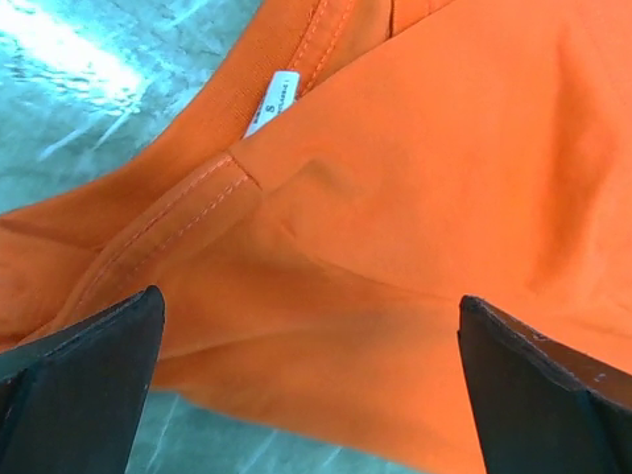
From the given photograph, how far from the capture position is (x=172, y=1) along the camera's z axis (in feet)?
0.538

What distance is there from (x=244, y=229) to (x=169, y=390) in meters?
0.063

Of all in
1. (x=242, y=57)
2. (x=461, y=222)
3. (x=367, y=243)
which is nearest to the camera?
(x=242, y=57)

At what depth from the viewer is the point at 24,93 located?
0.499 ft

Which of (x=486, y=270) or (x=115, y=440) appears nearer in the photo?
(x=115, y=440)

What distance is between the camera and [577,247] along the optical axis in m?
0.239

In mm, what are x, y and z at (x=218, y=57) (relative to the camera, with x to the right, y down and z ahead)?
(-32, -60, 173)

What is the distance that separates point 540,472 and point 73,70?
0.524 ft

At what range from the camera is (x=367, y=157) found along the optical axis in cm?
20.1

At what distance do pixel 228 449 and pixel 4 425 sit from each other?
13.2cm

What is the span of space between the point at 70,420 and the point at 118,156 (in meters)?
0.092

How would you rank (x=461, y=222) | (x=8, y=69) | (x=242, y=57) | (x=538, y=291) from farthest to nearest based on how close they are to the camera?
(x=538, y=291)
(x=461, y=222)
(x=242, y=57)
(x=8, y=69)

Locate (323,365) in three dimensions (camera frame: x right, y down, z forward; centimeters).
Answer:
(0.3, 5.1, 20.7)

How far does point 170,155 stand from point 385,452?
158 mm

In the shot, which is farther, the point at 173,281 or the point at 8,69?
the point at 173,281

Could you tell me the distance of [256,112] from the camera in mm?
179

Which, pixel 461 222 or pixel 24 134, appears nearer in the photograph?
pixel 24 134

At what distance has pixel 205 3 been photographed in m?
0.168

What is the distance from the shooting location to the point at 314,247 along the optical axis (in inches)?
7.68

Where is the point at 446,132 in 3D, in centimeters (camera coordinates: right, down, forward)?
(5.4, -4.3, 21.4)

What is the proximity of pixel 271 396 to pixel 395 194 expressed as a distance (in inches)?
3.69

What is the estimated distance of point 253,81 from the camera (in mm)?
178

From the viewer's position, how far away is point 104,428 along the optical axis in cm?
11.3
